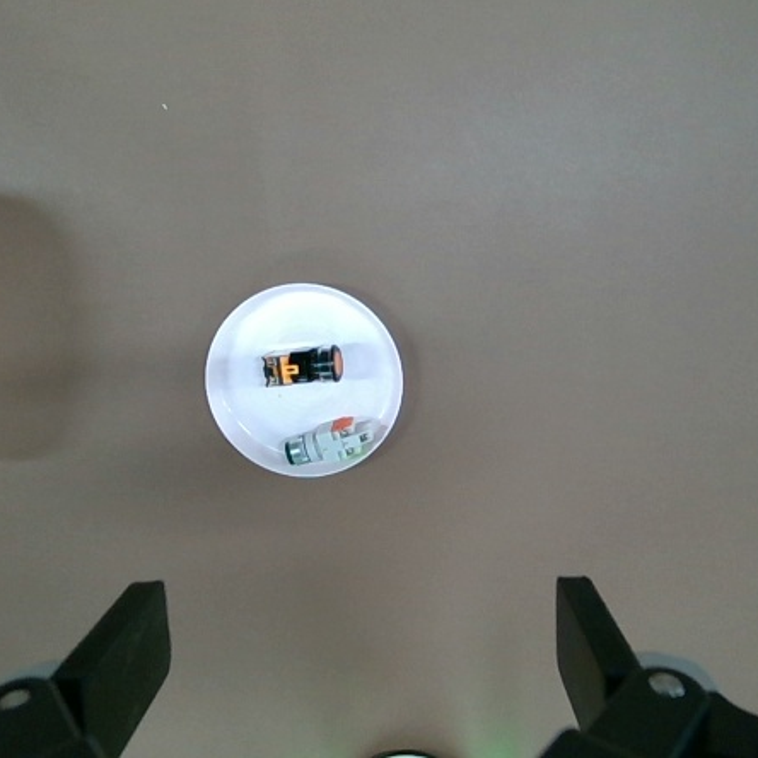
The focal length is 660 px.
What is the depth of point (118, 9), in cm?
58.2
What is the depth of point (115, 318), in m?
0.628
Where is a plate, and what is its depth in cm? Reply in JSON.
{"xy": [301, 314], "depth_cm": 61.6}
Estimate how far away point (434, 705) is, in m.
0.690
